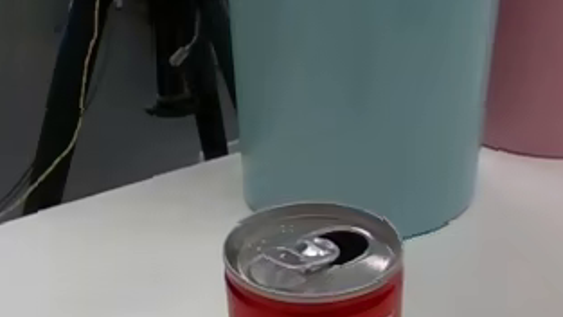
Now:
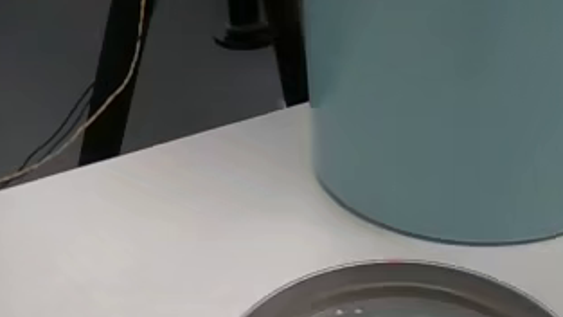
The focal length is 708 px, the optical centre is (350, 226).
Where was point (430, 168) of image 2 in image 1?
[331, 188]
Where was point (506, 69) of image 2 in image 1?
[376, 117]
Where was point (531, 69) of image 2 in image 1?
[392, 117]
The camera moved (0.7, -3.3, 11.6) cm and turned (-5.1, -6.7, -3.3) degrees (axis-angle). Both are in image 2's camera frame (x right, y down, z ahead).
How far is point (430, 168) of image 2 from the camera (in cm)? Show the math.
Same point in image 1: (331, 188)
Lens distortion: small
Corrected for the turn = (331, 188) rotated by (5.1, 6.7, 3.3) degrees = (418, 125)
Parallax in y = 125 - 168 = -43 px
Pixels from centre = 125 - 226 = -101 px
Depth = (focal length * move down - pixels from centre * move ahead) / parallax = (708 * (-3.3) - (-101) * 11.6) / (-43) = (-2336.4 - (-1171.6)) / (-43) = -1164.8 / (-43) = 27.1 cm
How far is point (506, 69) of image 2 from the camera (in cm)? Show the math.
Same point in image 1: (376, 117)
Lens distortion: small
Corrected for the turn = (376, 117) rotated by (5.1, 6.7, 3.3) degrees = (469, 54)
Parallax in x = 469 - 506 = -37 px
Pixels from centre = 469 - 350 = 119 px
Depth = (focal length * move right - pixels from centre * move ahead) / parallax = (708 * 0.7 - 119 * 11.6) / (-37) = (495.6 - 1380.4) / (-37) = -884.8 / (-37) = 23.9 cm
